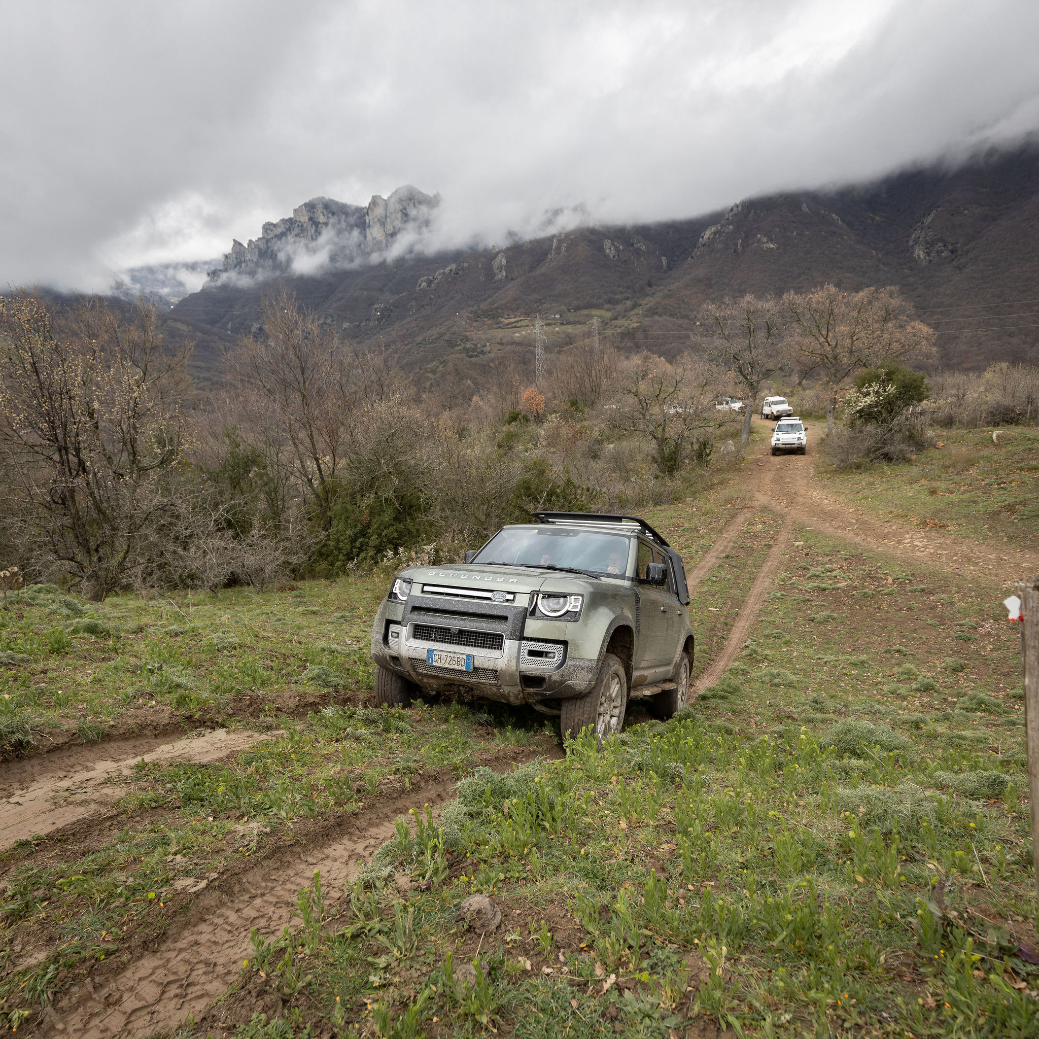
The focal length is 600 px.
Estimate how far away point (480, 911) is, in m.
2.621
